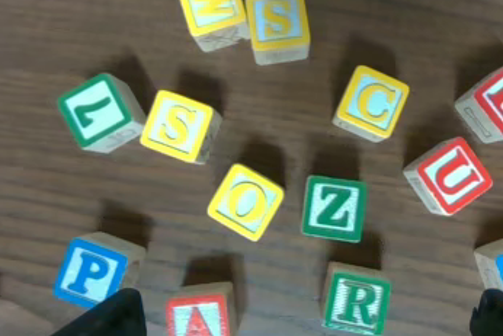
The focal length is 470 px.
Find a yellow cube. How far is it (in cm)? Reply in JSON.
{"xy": [249, 195], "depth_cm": 23.5}
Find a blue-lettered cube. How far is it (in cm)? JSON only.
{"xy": [103, 261], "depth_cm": 23.1}
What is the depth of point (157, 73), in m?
0.269
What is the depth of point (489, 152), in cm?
26.9
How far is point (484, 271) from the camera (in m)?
0.256
